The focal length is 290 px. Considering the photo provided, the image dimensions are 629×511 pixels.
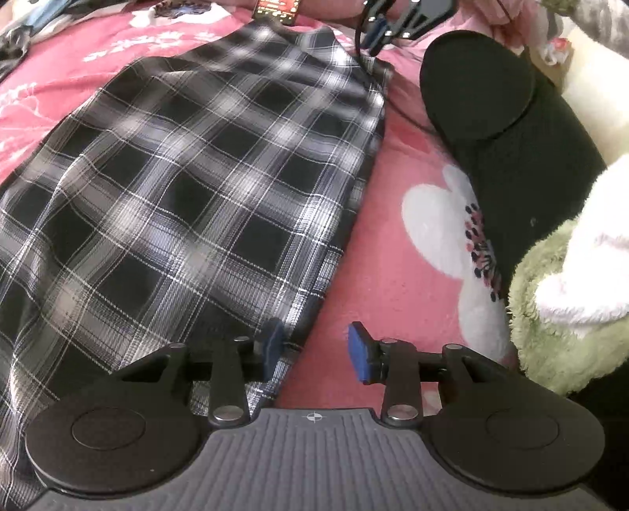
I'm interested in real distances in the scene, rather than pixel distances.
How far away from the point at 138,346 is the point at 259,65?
10.07 inches

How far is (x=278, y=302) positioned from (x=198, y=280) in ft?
0.136

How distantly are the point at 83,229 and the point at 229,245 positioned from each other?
8.4cm

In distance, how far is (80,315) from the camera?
105 mm

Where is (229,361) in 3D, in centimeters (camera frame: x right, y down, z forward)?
(-2.5, 2.9, 8.0)

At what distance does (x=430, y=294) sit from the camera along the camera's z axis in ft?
0.595

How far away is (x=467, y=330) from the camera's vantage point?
0.586 feet

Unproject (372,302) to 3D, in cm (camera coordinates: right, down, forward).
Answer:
(3.2, 2.4, 16.6)

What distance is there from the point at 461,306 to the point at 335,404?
0.369 feet

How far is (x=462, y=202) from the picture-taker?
0.236 metres

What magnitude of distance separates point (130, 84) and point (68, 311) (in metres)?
0.167

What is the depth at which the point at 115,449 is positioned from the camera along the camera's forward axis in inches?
1.57

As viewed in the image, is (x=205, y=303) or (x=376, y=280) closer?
(x=205, y=303)

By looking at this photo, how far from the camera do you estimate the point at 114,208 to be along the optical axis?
132mm

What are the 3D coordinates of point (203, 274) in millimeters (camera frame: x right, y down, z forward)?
(-56, 7, 138)

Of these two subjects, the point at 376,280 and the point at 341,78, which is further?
the point at 341,78

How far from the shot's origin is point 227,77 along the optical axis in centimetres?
19.2

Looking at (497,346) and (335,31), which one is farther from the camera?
(335,31)

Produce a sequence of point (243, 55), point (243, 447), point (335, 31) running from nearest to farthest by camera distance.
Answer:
1. point (243, 447)
2. point (243, 55)
3. point (335, 31)

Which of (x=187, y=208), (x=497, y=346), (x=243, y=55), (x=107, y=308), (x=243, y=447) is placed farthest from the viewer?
(x=243, y=55)

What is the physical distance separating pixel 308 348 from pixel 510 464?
0.114 meters

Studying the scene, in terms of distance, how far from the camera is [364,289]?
6.62 inches

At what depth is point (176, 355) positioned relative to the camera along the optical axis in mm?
80
